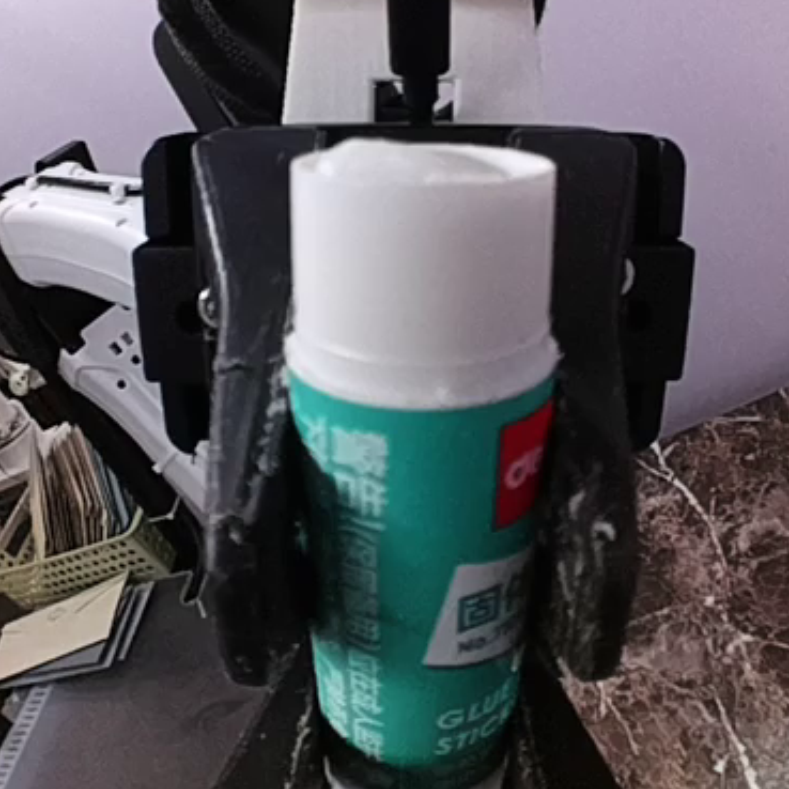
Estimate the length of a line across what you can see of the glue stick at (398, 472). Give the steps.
Physical size ~ 1.9 cm
Edges: (306, 472), (539, 472)
Apparent size = 539 - 306 = 233 px
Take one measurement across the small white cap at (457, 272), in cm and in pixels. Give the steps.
Physical size ~ 2.0 cm
Edges: (294, 271), (551, 274)
Apparent size = sqrt((551 - 294)**2 + (274 - 271)**2) = 257 px
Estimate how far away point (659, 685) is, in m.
0.39
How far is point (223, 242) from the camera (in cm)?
8.5
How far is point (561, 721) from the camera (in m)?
0.07
